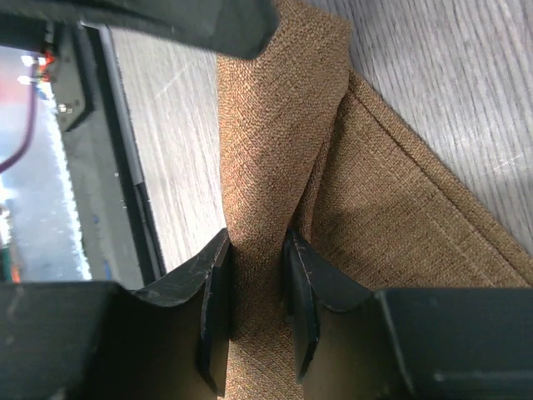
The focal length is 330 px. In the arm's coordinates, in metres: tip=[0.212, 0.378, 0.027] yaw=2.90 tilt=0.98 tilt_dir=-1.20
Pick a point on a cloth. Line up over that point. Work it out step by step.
Cloth: at (319, 158)
Spot straight below the gripper: (279, 233)
Error right in the picture ≈ 0.028 m
Error up in the picture ≈ 0.037 m
Picture right, in the arm's axes = (cos(yaw), sin(yaw)) = (cos(2.90), sin(2.90)) = (-0.971, 0.239)
Picture up, in the arm's axes = (-sin(yaw), cos(yaw)) = (-0.239, -0.971)
Move = error right × picture right + error up × picture up = 0.028 × (-0.971, 0.239) + 0.037 × (-0.239, -0.971) = (-0.036, -0.029) m
Goal = tip + move = (0.212, 0.378) + (-0.036, -0.029) = (0.176, 0.349) m
Distance to move = √((-0.036)² + (-0.029)²) = 0.046 m
Lined up to begin with (within 0.02 m)? 0.046 ≥ 0.02, so no
